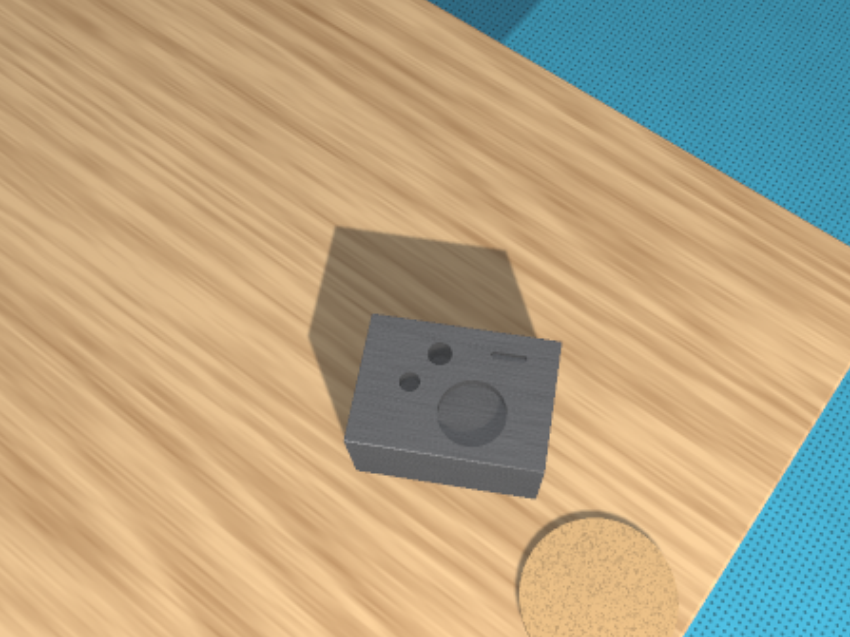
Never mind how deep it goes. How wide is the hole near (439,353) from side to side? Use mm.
13 millimeters
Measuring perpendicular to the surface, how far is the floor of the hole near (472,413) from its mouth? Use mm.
8 millimeters
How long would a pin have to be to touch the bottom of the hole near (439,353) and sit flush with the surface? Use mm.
20 millimeters
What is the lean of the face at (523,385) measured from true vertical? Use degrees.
90 degrees
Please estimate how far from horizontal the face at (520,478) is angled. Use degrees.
89 degrees
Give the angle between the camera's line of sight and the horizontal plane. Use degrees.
66 degrees
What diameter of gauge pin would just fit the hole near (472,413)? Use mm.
37 millimeters
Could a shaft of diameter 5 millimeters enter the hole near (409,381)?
Yes
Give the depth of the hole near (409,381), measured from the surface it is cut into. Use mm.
11 millimeters
